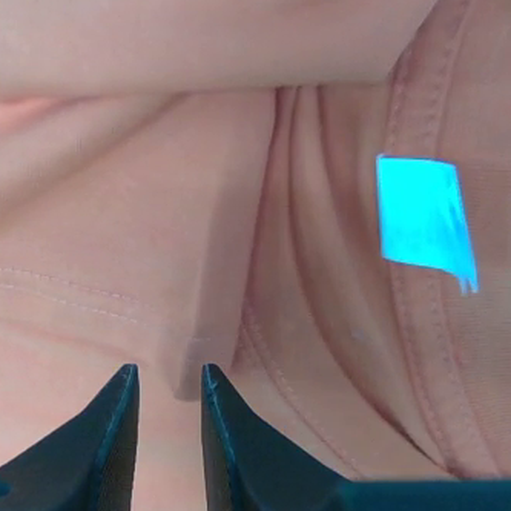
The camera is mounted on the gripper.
If the end effector travels 40 mm straight along where it's pointed, does it stop short of the orange fabric at 14,151?

yes

Fingertips to the small white label at 421,201: how far?

around 72 mm

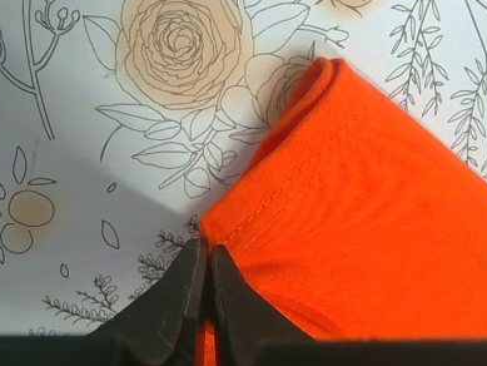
If the end effector travels 40 mm straight along where it's pointed, does it stop short of the orange fabric at 354,222?

no

